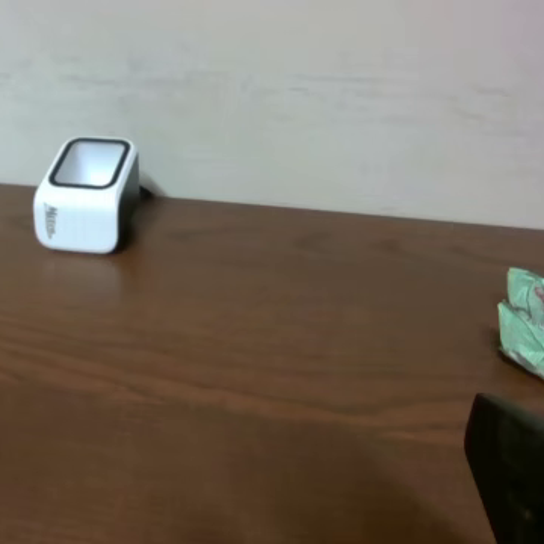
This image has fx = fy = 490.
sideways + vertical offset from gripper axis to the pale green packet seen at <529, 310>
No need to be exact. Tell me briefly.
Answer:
Move 247 mm right and 113 mm down.
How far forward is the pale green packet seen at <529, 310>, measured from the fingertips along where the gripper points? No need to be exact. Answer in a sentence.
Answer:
Along the gripper's pointing direction, the pale green packet seen at <529, 310> lies ahead of the fingertips by 259 mm.
